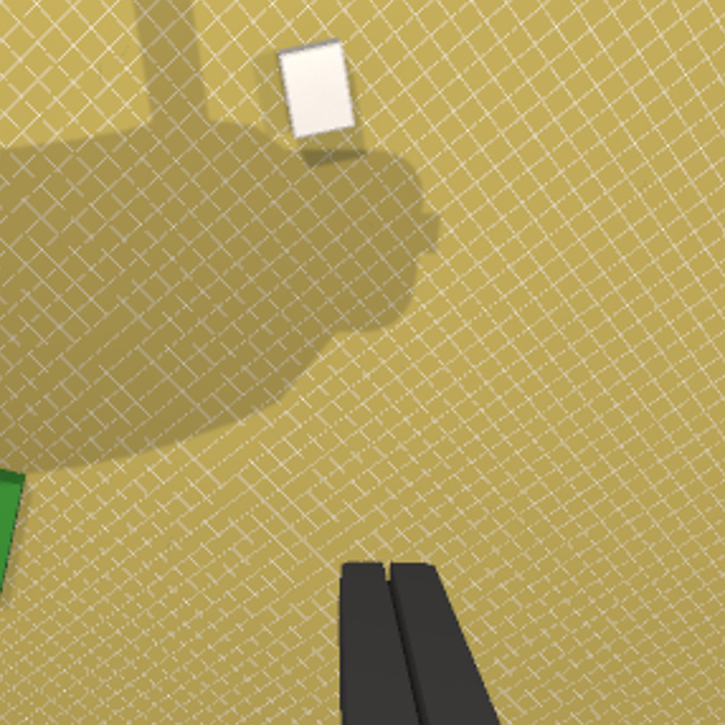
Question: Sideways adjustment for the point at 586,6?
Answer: right: 0.104 meters

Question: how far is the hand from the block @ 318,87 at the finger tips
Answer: 0.269 meters

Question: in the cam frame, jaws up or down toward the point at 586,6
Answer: up

